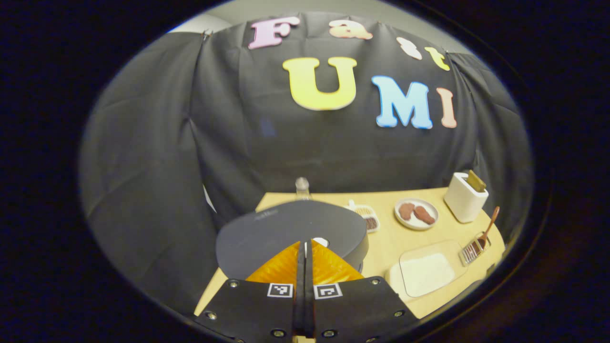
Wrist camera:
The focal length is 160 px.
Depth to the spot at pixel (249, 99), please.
~62.9 centimetres
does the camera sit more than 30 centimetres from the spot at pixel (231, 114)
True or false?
True
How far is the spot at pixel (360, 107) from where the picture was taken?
~63.3 centimetres
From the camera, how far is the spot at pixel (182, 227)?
~55.2 centimetres
